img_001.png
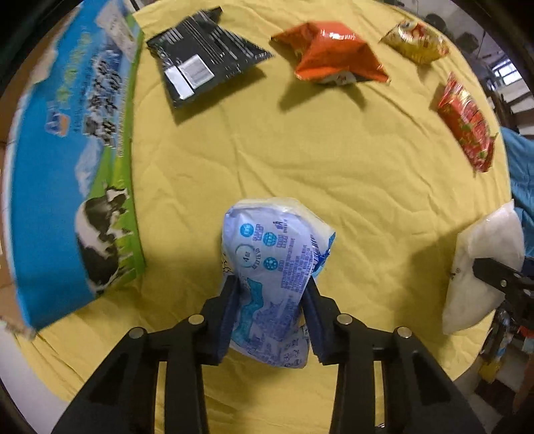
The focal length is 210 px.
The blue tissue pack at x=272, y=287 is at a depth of 9.9 cm.
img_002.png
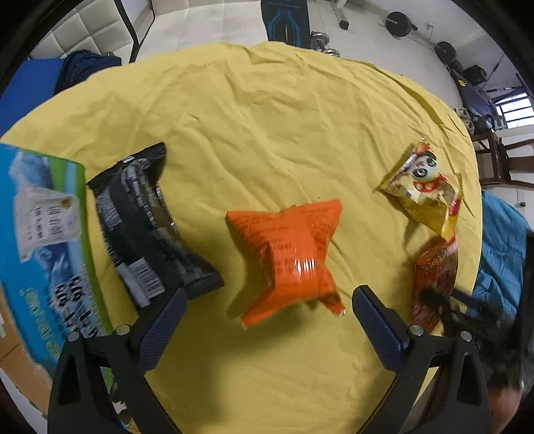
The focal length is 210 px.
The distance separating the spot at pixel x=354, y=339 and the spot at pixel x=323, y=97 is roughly 26.2 cm.
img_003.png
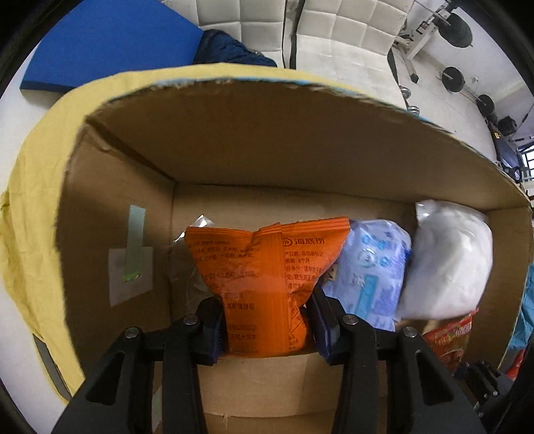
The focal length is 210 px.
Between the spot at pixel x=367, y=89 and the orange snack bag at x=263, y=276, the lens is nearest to the orange snack bag at x=263, y=276.
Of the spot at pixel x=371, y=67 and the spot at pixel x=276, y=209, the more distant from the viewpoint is the spot at pixel x=371, y=67.
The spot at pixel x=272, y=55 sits 52.0 cm from the camera.
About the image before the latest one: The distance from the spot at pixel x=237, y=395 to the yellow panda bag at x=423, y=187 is 31.4 cm.
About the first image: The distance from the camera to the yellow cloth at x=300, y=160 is 12.0 cm.
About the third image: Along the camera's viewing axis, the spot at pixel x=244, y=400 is 16.3 cm out.
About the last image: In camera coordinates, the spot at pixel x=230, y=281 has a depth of 8.0 cm.
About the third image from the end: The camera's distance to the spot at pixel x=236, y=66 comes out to 10.8 cm.
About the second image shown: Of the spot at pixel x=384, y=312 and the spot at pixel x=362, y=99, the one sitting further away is the spot at pixel x=362, y=99.
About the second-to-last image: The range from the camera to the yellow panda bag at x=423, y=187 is 16.7 cm.
